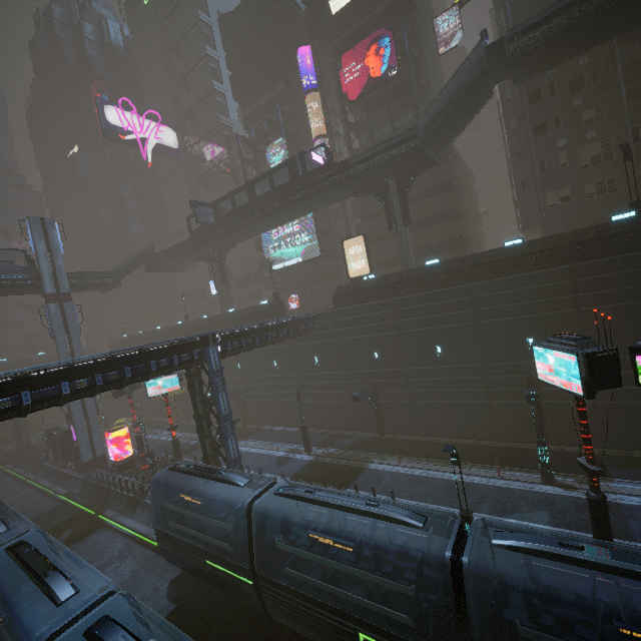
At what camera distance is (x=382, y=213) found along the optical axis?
38750 millimetres

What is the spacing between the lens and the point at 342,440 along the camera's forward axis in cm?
2955

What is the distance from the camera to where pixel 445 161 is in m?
33.0

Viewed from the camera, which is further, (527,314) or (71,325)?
(71,325)

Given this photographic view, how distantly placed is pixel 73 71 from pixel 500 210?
359 feet

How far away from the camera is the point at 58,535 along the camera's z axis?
2481 centimetres

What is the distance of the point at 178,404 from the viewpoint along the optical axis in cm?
4747

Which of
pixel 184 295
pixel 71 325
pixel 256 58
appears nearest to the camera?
pixel 71 325

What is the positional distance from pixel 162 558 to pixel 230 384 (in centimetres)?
2142

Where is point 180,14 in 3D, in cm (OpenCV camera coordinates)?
(-2552, -5588, 5853)

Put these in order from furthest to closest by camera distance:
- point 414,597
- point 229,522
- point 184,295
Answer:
point 184,295 > point 229,522 > point 414,597

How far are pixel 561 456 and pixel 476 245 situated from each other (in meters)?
25.2

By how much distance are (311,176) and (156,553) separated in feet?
104

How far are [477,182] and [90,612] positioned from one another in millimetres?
84050

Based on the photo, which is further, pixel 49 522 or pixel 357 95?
pixel 357 95

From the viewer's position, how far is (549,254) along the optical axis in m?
21.2

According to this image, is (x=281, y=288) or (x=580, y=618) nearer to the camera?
(x=580, y=618)

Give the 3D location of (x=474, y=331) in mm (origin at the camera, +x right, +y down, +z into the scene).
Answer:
(11385, 779, 23734)

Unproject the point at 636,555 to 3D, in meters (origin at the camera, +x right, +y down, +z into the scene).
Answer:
(7.38, 5.48, 7.48)

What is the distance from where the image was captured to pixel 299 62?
41.5 meters

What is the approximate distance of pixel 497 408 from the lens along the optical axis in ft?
77.4

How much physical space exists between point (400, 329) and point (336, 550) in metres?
18.2

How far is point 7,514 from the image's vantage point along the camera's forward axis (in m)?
30.2
